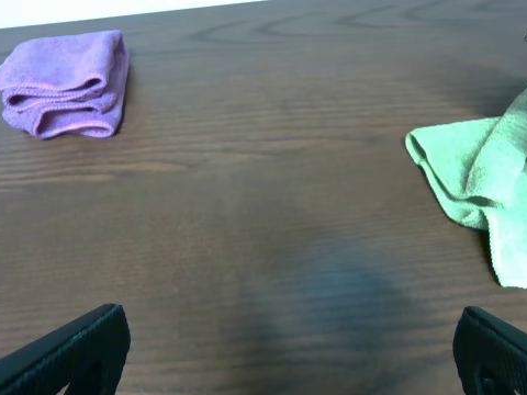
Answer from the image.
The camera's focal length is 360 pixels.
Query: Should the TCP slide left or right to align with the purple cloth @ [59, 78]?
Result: Left.
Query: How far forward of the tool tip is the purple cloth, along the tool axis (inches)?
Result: Around 10.9 inches.
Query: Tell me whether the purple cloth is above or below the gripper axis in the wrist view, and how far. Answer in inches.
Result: 1.1 inches up.
